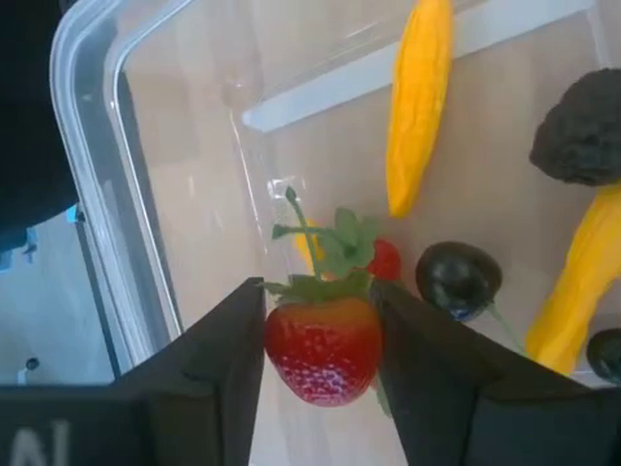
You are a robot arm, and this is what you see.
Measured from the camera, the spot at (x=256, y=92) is 17 centimeters away.
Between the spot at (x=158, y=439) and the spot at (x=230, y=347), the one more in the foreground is the spot at (x=158, y=439).
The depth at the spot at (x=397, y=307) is 9 centimeters.
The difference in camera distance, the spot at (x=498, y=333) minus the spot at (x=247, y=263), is -5 centimeters.
